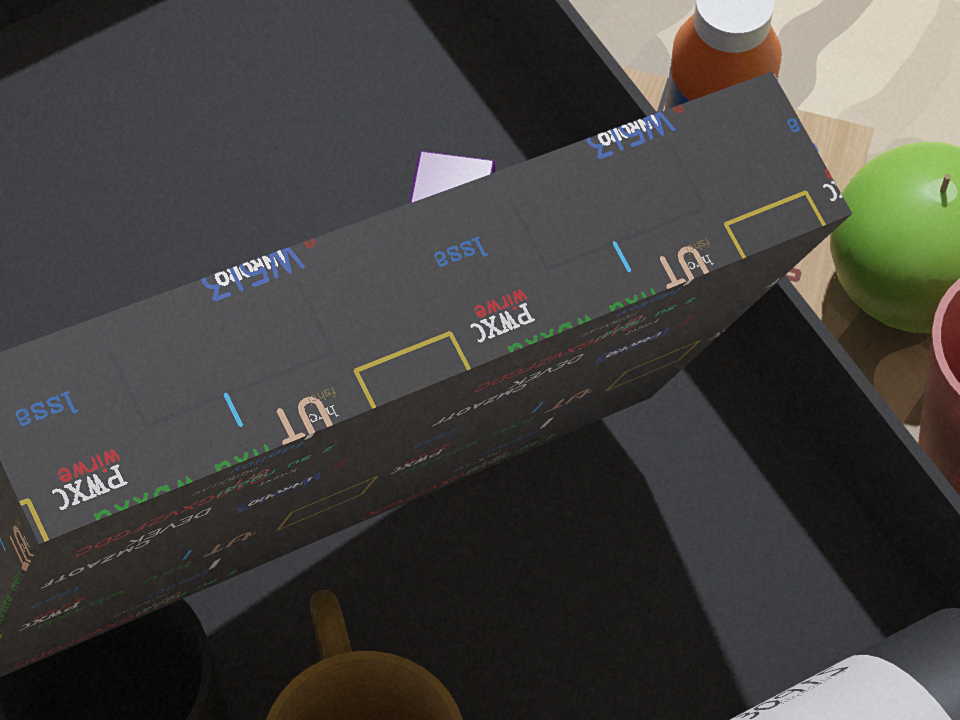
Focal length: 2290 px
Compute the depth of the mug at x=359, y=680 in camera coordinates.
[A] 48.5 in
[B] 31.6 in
[B] 31.6 in
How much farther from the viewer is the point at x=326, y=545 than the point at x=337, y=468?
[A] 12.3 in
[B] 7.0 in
[B] 7.0 in
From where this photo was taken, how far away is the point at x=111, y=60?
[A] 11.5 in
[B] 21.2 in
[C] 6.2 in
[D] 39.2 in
[D] 39.2 in
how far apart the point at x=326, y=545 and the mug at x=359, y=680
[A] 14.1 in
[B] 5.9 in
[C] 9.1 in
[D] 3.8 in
[D] 3.8 in
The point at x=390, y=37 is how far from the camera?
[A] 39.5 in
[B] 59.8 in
[A] 39.5 in
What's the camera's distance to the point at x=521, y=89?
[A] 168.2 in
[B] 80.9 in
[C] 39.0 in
[C] 39.0 in
